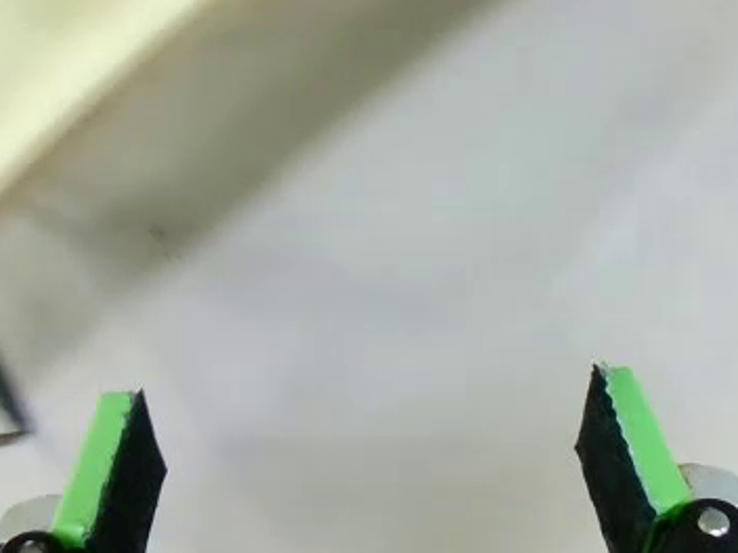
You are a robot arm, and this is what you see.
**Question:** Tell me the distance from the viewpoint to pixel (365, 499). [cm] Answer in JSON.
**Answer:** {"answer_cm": 30.9}

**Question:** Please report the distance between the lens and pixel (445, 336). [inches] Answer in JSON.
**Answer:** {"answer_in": 12.1}

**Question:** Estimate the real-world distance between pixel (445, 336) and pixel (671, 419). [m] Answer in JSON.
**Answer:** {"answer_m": 0.099}

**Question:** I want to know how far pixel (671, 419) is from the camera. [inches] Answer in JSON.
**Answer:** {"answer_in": 11.4}

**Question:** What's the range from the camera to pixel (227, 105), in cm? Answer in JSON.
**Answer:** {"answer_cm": 32.6}

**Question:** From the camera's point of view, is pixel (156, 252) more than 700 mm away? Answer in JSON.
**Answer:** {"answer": false}

